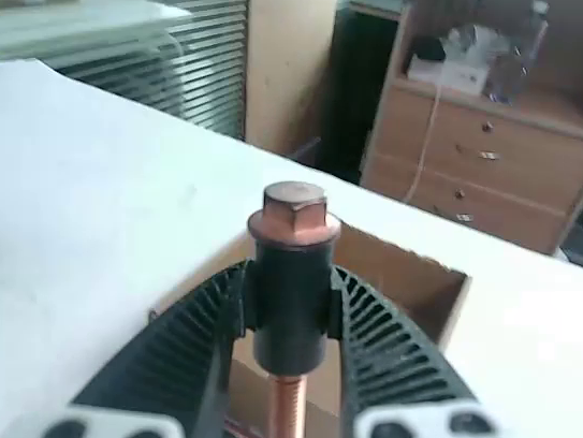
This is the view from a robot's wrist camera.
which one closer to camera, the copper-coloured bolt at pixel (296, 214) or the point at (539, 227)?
copper-coloured bolt at pixel (296, 214)
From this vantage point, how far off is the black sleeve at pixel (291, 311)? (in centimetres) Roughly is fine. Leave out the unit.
13
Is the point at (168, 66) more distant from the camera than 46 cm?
Yep
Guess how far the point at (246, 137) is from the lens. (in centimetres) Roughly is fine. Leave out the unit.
123
